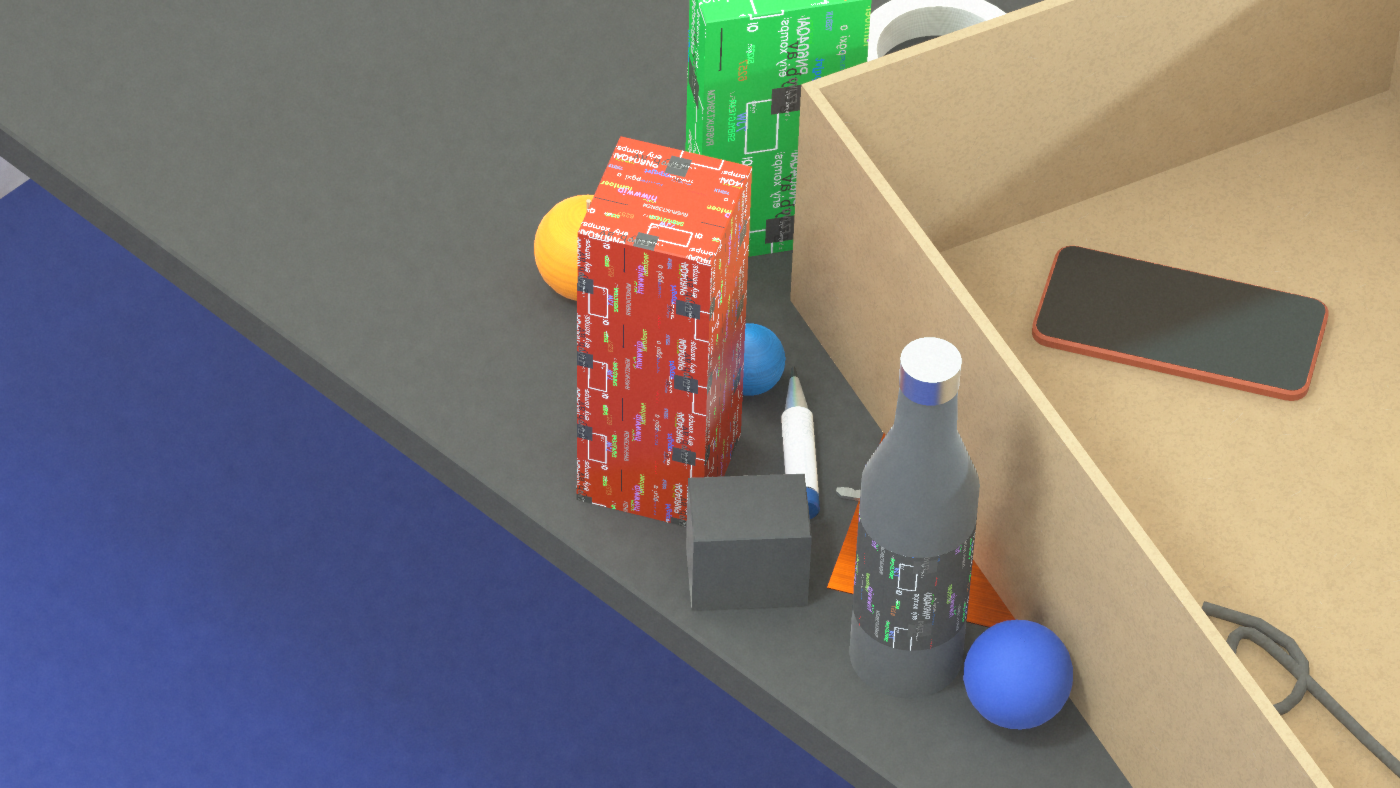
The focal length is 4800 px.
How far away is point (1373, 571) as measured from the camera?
2.57 m

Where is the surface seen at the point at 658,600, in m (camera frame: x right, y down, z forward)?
(-0.022, 0.110, 2.550)

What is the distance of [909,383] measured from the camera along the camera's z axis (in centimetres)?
235.5

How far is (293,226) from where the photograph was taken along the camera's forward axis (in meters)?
2.73

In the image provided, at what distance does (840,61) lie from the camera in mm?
2618

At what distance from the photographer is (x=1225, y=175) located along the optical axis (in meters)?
2.77

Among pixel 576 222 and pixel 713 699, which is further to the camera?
pixel 713 699

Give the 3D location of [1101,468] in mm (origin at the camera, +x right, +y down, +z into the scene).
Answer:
(219, 41, 2615)

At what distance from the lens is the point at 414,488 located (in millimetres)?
3393

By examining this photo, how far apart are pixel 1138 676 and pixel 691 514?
0.26m

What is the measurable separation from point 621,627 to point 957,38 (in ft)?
2.70

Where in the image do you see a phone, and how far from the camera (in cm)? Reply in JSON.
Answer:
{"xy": [1181, 322], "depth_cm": 267.7}

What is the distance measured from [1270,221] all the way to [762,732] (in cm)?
67.2

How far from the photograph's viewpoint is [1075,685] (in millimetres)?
2499

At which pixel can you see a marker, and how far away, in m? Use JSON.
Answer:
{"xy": [800, 441], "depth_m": 2.604}

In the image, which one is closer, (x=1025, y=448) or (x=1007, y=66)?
(x=1025, y=448)

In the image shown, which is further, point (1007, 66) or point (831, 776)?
point (831, 776)

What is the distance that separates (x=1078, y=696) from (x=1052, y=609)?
4.8cm

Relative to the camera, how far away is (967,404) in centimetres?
250.6
